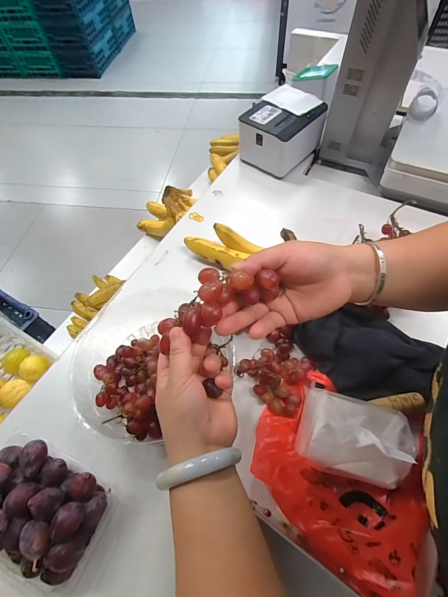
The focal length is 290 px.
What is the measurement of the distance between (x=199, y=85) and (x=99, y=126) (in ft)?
2.743

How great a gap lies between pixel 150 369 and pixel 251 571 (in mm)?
286

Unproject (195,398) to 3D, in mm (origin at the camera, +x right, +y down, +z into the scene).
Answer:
(-24, 85, 248)

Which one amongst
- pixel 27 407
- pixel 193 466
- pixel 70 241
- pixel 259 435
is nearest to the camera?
pixel 193 466

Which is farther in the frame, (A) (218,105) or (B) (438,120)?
(A) (218,105)

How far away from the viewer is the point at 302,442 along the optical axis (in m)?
0.378

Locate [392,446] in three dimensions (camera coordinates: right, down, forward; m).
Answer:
(0.209, 0.183, 0.363)

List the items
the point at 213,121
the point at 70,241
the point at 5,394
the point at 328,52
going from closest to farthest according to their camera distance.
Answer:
the point at 5,394 → the point at 328,52 → the point at 70,241 → the point at 213,121

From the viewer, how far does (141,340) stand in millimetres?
508

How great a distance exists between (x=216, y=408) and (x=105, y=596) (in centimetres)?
29.7

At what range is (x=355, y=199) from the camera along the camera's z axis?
2.225ft

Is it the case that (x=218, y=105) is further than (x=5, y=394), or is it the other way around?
(x=218, y=105)

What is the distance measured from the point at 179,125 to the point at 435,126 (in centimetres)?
197.6

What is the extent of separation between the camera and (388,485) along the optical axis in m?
0.362

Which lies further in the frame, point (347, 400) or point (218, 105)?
point (218, 105)

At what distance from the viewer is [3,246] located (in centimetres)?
188.0

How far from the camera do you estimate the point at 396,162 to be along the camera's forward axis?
24.06 inches

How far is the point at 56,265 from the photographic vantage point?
1740mm

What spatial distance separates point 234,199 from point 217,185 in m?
0.056

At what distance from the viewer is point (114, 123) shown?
2.240 m

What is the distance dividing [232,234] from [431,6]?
2169mm

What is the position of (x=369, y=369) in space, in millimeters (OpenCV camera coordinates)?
(220, 108, 445)

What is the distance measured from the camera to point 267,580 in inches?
7.60
